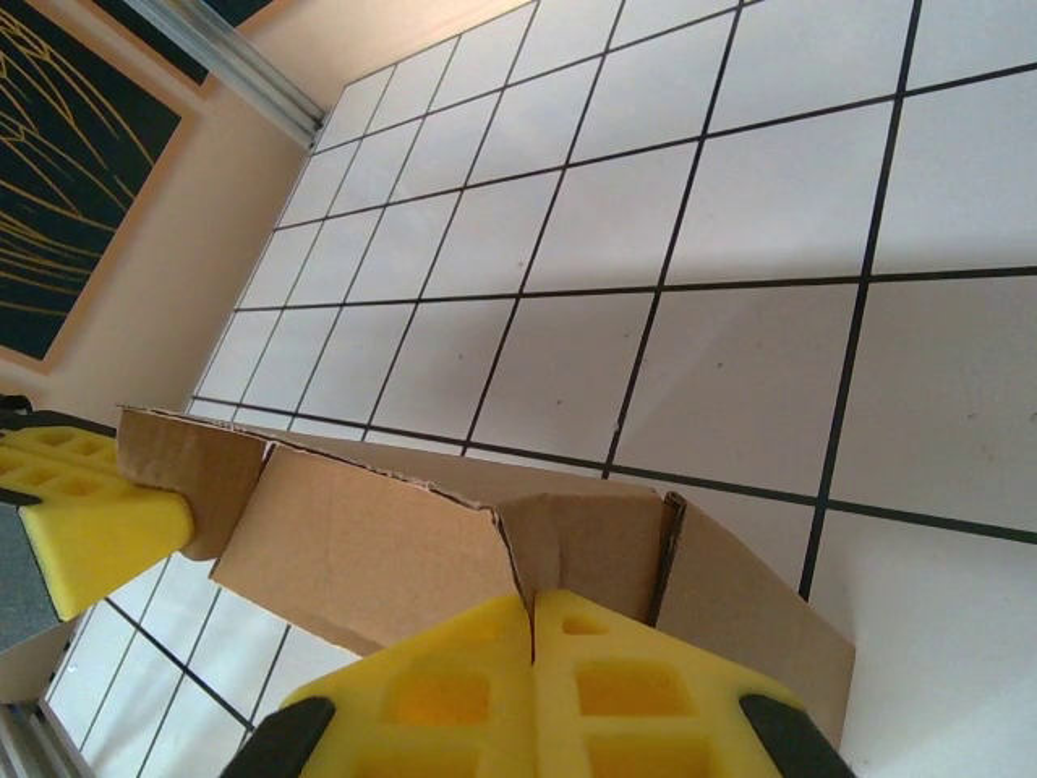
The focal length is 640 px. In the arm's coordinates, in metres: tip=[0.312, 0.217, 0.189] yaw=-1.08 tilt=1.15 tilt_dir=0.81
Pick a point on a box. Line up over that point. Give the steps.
Box: pixel (375, 543)
Going straight down, the gripper lands at: (840, 731)
Error right in the image ≈ -0.067 m
Error up in the image ≈ 0.036 m
Image right, in the arm's axes = (cos(yaw), sin(yaw)) = (cos(-1.08), sin(-1.08)) = (0.471, -0.882)
Image up, in the arm's axes = (-sin(yaw), cos(yaw)) = (0.882, 0.471)
Move = error right × image right + error up × image up = -0.067 × (0.471, -0.882) + 0.036 × (0.882, 0.471) = (0.000, 0.076) m
Goal = tip + move = (0.312, 0.217) + (0.000, 0.076) = (0.312, 0.293) m
Length of the move = √(0.000² + 0.076²) = 0.076 m
Lined up to begin with (within 0.02 m)? 0.076 ≥ 0.02, so no
